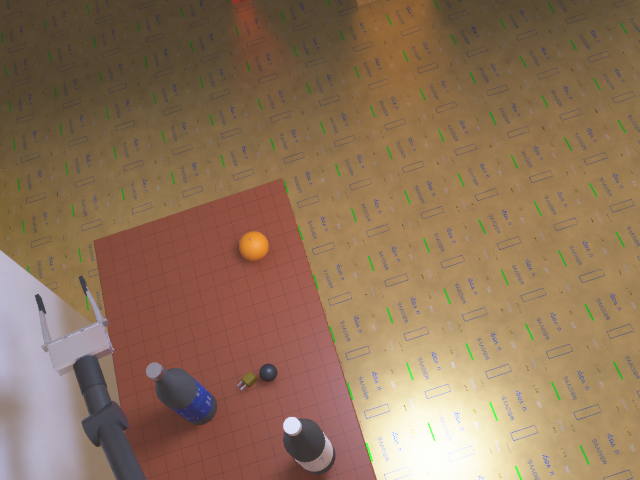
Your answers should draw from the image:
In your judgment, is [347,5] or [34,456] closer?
[34,456]

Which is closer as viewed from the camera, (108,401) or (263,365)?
(108,401)

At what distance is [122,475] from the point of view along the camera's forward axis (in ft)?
4.07

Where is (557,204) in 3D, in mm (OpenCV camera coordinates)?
(784, -117, 2471)

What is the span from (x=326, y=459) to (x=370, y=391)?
81.4 centimetres

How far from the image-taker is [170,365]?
172.0 cm

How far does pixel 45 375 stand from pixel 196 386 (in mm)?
548

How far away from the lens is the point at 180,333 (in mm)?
1751

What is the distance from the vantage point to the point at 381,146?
105.21 inches

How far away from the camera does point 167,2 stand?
10.309 ft

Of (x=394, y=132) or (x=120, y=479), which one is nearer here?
(x=120, y=479)

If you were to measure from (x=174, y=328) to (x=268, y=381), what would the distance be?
0.28 meters

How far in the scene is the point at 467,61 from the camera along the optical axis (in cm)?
277.8

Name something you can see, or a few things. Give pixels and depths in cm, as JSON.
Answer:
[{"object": "bottle", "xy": [308, 445], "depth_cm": 137.8}]

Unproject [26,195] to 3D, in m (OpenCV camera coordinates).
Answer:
(-1.104, -0.167, 2.814)

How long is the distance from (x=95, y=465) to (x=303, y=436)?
2.894 ft

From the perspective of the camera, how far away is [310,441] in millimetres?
1378

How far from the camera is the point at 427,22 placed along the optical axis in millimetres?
2887
